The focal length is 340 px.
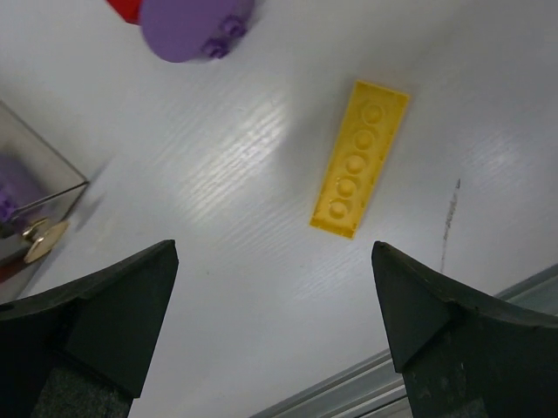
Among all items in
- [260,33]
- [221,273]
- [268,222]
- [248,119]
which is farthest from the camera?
[221,273]

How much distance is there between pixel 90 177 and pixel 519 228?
0.306 meters

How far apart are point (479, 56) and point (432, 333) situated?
167 mm

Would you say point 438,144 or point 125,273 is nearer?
point 125,273

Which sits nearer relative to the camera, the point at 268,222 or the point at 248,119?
the point at 248,119

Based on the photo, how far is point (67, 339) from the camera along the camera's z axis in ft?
0.250

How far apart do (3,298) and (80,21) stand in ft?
0.808

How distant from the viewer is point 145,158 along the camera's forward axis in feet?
0.813

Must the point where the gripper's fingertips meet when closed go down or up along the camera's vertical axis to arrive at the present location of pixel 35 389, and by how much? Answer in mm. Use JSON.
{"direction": "down", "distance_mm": 18}

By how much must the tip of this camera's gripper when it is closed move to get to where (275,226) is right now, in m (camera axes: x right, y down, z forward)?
(-0.003, -0.004, 0.098)

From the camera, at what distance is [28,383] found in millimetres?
66

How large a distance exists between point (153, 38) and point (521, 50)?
0.200 meters

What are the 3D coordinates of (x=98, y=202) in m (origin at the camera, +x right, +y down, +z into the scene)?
(-0.150, -0.003, 0.270)

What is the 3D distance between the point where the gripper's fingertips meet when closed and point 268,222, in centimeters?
9.9

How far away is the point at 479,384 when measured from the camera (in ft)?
0.222

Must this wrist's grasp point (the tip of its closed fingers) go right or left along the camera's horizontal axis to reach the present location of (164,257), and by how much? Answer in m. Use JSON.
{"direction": "left", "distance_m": 0.042}

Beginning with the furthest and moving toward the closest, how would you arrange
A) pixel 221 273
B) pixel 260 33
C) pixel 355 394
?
pixel 355 394 → pixel 221 273 → pixel 260 33

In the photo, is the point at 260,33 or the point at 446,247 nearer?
the point at 260,33

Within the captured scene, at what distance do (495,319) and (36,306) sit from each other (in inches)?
3.88

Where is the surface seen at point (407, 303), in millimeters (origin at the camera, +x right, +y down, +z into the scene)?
(38, 30, 107)

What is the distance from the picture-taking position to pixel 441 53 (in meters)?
0.190

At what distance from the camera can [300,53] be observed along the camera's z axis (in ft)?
0.666

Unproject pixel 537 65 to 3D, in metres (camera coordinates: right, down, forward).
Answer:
(0.136, -0.076, 0.183)

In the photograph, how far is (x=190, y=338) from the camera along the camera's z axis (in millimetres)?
303

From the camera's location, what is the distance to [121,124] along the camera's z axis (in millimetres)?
241

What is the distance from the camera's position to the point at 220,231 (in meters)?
0.257
